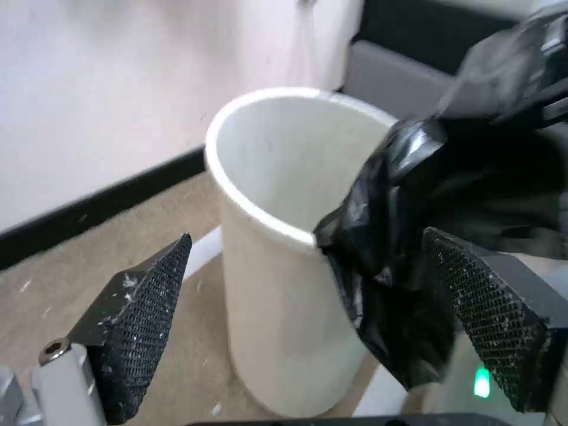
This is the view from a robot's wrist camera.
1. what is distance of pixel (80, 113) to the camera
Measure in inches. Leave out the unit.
19.6
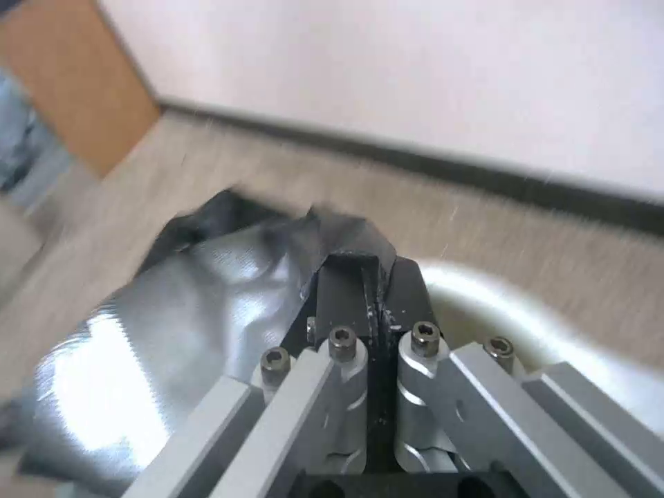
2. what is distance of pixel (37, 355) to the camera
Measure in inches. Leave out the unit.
34.2
